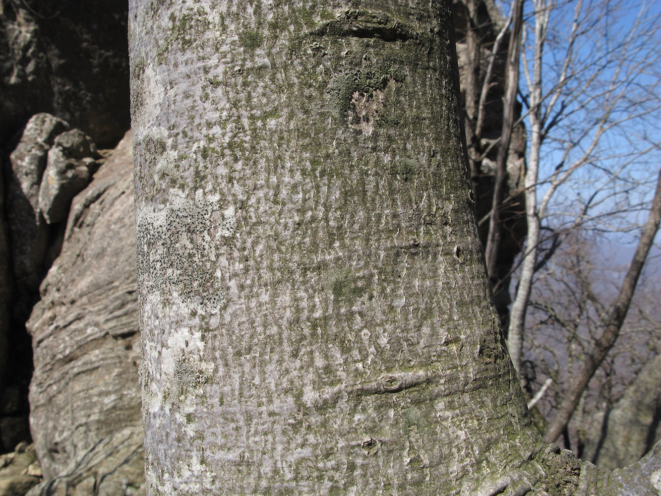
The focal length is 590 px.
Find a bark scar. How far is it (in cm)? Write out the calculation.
Pixel: (381, 385)
Endpoints: (319, 398), (438, 374)
Apparent size = sqrt((438 - 319)^2 + (398 - 374)^2) = 121 px
Actual size ≈ 11.1 cm
Depth = focal length * actual size / apparent size = 590 * 11.1 / 121 = 54.1 cm
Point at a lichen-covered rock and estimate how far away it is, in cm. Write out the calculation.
Pixel: (29, 198)
Endpoints: (20, 303), (37, 114)
Apparent size = sqrt((37 - 20)^2 + (303 - 114)^2) = 190 px
Actual size ≈ 52.0 cm
Depth = focal length * actual size / apparent size = 590 * 52.0 / 190 = 161.5 cm
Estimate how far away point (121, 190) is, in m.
1.49
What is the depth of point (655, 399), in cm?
175.2
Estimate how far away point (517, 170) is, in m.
2.09
